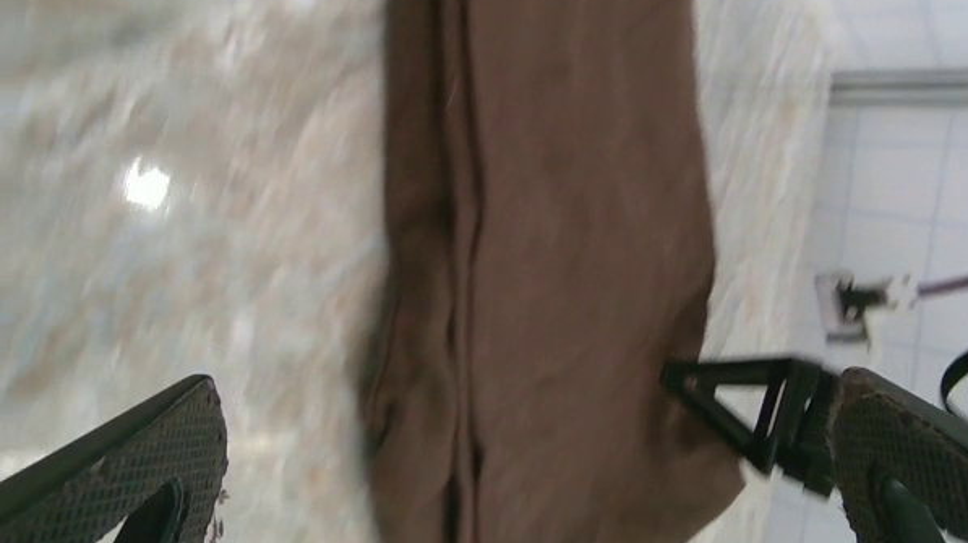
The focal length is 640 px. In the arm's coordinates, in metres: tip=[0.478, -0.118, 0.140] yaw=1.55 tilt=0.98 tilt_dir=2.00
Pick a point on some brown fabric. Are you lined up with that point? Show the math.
Brown fabric: pixel (548, 203)
Where the gripper would land, going straight down: (152, 284)
Gap right in the image ≈ 0.150 m
Gap up in the image ≈ 0.008 m
Image right, in the arm's axes = (cos(yaw), sin(yaw)) = (cos(1.55), sin(1.55)) = (0.021, 1.000)
Image up, in the arm's axes = (-sin(yaw), cos(yaw)) = (-1.000, 0.021)
Move = gap right · image right + gap up · image up = 0.150 · (0.021, 1.000) + 0.008 · (-1.000, 0.021) = (-0.005, 0.150) m
New position = tip + move = (0.478, -0.118) + (-0.005, 0.150) = (0.473, 0.032) m
Length of the move = √((-0.005)² + 0.150²) = 0.150 m
Lined up (within 0.02 m)? 0.150 ≥ 0.02, so no
